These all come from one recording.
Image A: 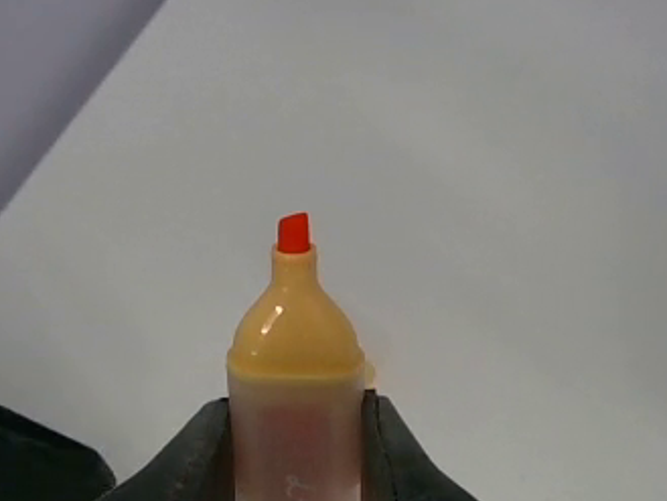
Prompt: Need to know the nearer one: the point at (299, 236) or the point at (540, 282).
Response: The point at (299, 236)

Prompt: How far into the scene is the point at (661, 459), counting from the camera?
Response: 12.2 inches

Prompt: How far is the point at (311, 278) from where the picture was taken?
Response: 5.3 inches

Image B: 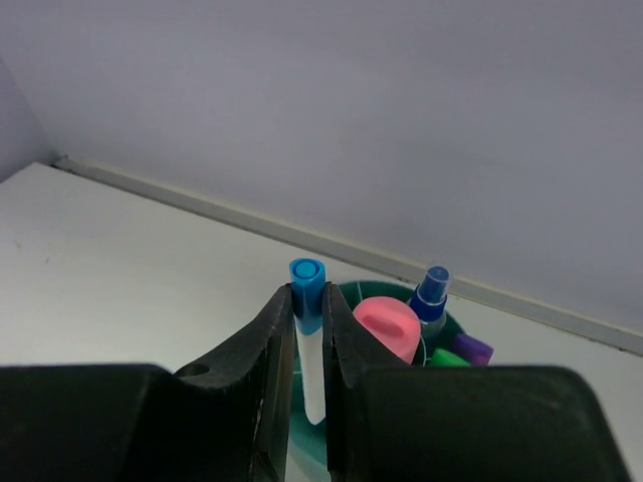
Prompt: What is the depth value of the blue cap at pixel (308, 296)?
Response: 5.4 inches

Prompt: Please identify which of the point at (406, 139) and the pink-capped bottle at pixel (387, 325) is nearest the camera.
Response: The pink-capped bottle at pixel (387, 325)

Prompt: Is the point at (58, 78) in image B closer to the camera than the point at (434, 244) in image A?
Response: No

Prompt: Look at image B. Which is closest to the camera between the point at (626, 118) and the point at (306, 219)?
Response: The point at (626, 118)

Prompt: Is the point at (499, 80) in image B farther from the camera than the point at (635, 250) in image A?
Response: No

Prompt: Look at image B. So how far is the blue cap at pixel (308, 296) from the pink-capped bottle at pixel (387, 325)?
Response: 3.9 inches

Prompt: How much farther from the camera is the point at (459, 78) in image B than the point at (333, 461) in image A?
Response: 6.7 inches

